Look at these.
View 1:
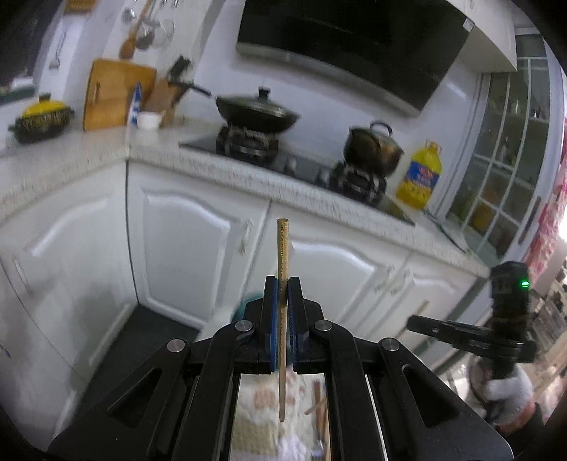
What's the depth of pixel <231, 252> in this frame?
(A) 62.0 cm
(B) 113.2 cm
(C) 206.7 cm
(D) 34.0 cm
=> (A) 62.0 cm
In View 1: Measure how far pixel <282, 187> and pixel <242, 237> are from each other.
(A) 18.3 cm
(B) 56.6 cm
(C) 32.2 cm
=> (A) 18.3 cm
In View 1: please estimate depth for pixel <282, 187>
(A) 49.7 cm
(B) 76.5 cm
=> (A) 49.7 cm
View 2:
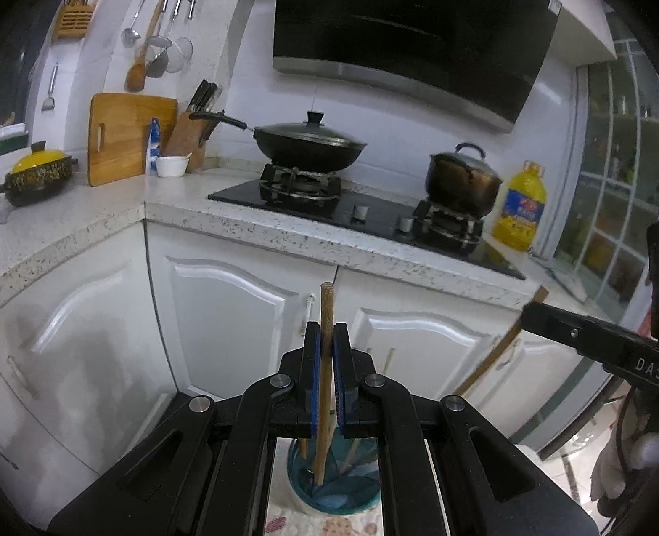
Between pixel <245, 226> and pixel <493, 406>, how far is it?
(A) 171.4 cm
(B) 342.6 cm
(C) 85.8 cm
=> (C) 85.8 cm
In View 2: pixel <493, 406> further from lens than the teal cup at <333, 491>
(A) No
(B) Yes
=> (B) Yes
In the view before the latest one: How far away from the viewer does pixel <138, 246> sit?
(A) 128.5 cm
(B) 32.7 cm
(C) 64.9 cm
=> (C) 64.9 cm
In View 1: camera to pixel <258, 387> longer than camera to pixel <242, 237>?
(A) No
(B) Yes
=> (A) No
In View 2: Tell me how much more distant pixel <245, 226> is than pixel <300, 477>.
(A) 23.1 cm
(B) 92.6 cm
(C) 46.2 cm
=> (A) 23.1 cm
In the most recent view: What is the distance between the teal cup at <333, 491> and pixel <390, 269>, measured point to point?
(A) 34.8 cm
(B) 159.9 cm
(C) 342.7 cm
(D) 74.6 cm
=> (A) 34.8 cm
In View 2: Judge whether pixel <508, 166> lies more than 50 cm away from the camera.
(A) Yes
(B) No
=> (A) Yes
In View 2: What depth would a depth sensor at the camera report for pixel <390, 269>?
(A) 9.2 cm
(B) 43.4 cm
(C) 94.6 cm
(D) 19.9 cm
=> (B) 43.4 cm
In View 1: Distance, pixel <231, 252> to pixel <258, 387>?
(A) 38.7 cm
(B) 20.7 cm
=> (A) 38.7 cm
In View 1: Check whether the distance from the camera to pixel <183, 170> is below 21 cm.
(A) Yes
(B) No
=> (B) No
